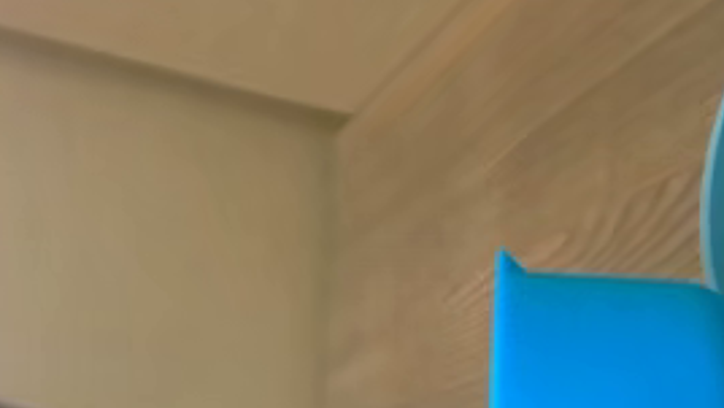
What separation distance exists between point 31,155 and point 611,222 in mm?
570

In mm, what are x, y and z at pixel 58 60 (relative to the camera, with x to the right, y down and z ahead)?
(-276, -131, 891)

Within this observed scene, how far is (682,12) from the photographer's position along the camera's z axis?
488mm

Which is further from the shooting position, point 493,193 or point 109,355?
point 109,355

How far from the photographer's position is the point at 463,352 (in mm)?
669

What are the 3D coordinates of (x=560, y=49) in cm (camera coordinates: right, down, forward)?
(13.9, -10.7, 60.6)

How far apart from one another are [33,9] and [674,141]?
0.55m

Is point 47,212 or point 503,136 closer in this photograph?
point 503,136

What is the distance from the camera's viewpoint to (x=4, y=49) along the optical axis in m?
0.87

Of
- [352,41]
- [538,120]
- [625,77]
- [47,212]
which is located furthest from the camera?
[47,212]

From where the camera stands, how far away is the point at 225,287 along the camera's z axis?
0.93 meters

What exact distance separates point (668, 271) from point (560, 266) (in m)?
0.11

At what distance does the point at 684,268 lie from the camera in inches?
17.66

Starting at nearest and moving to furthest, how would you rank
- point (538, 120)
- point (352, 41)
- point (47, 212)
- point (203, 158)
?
point (538, 120) < point (352, 41) < point (47, 212) < point (203, 158)

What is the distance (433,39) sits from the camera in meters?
0.80

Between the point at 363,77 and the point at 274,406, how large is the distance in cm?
35.2

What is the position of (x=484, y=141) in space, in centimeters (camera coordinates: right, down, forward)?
(9.8, -4.9, 69.1)

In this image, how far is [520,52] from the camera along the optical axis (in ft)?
2.17

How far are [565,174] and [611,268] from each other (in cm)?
9.0

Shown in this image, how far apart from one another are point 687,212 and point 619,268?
0.06 metres

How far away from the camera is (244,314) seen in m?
0.93

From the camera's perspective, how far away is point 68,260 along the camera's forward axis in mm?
866

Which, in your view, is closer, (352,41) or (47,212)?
(352,41)
